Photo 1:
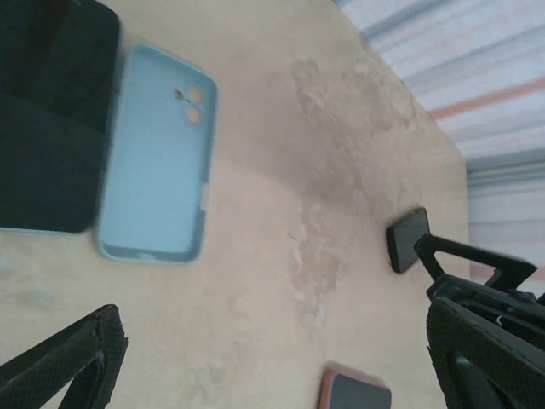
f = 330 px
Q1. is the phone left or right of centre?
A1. Right.

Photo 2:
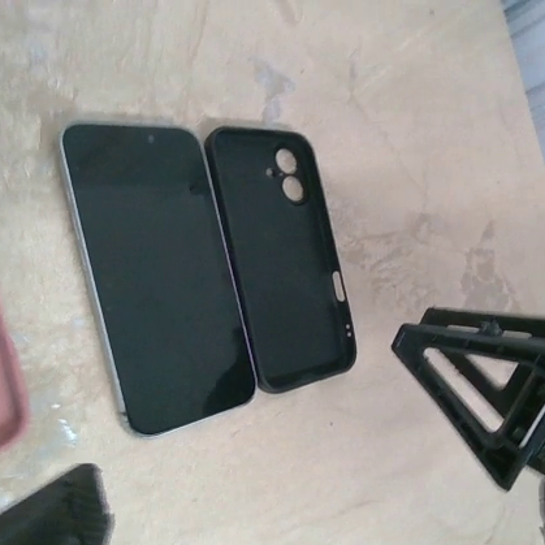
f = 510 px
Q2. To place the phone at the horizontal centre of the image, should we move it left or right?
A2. Right.

